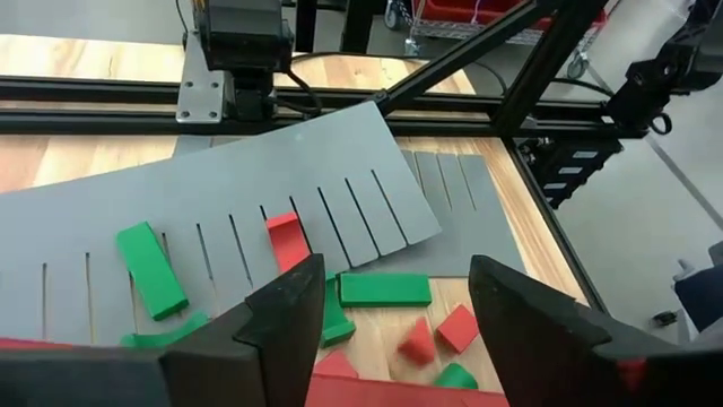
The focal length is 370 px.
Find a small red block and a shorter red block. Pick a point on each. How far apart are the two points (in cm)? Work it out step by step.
Small red block: at (458, 331), depth ≈ 34.5 cm
Shorter red block: at (415, 348), depth ≈ 33.5 cm
Gap across the image ≈ 4.4 cm
Depth gap = 34.5 - 33.5 = 1.0 cm
Distance = √(gap across the image² + depth gap²) = √(4.4² + 1.0²) = 4.5 cm
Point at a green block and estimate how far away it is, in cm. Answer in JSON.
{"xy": [147, 261], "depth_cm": 32.3}
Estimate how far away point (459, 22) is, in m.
1.983
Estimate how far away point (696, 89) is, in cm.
53.0
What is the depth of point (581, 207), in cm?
171.1
